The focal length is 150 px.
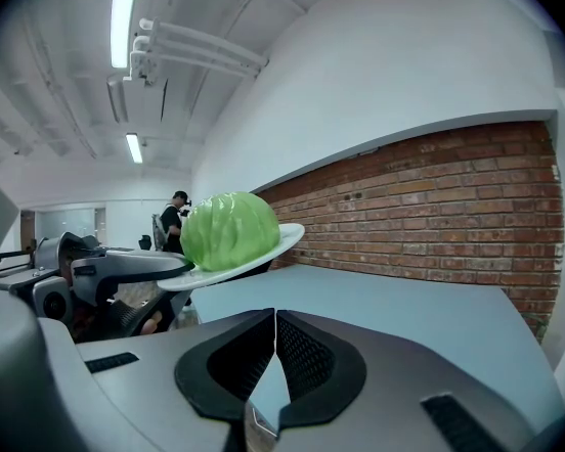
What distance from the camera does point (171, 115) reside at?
191.2 cm

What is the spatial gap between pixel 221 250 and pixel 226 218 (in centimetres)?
2.6

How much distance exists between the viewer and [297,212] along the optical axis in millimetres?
1163

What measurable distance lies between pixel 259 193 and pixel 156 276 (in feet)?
4.929

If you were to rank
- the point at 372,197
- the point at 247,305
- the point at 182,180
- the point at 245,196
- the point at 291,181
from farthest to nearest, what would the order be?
the point at 182,180
the point at 291,181
the point at 372,197
the point at 247,305
the point at 245,196

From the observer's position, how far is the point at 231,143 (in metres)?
1.766

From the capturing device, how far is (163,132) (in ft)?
7.378

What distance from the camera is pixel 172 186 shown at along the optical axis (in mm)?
3520

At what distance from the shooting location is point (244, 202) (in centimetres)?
13.2

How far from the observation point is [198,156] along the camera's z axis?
3.339 m

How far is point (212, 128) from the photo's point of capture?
8.149 feet

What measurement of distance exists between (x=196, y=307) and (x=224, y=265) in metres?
0.554

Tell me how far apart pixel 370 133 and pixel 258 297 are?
0.887 meters

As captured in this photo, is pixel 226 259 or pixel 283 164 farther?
pixel 283 164

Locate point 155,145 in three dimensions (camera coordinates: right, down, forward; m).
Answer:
(-2.712, -1.766, 2.540)

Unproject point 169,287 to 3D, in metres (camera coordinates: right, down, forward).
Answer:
(-0.076, 0.041, 0.085)

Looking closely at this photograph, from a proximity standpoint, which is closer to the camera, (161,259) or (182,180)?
(161,259)

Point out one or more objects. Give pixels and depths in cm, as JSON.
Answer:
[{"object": "cabbage", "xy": [229, 230], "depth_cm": 11.7}]
